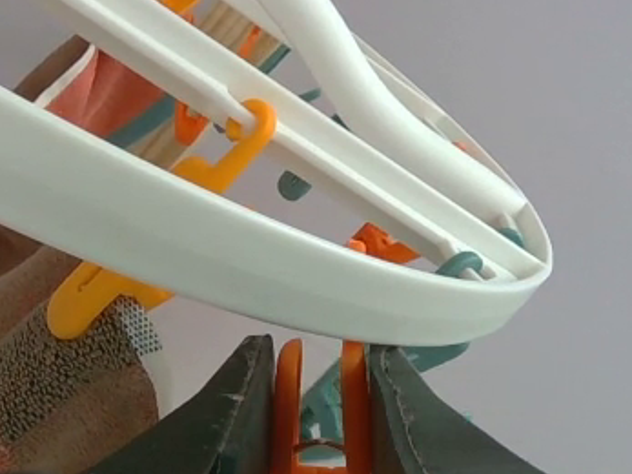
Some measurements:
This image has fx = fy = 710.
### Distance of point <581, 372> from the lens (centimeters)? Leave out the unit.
54.2

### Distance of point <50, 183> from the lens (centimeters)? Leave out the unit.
9.5

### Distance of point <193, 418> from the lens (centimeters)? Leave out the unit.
9.7

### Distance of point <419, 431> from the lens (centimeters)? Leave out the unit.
9.3

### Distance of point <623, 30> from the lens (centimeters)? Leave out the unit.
51.0

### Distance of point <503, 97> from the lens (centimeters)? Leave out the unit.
52.3

